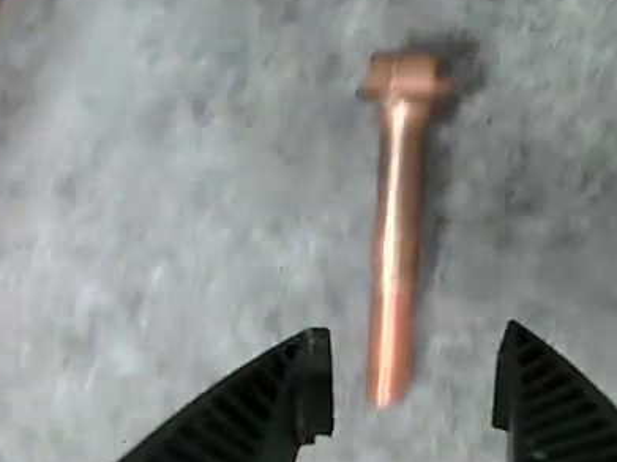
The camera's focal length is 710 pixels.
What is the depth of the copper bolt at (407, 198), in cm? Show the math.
Actual size ≈ 7.6 cm
Edges: (407, 52), (407, 388)
Size in the image = 388 − 52 = 336 px
Distance = focal length × actual size / size in the image = 710 × 7.6 / 336 = 16.1 cm
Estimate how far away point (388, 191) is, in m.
0.156
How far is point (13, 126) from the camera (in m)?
0.169
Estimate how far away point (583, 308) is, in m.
0.159
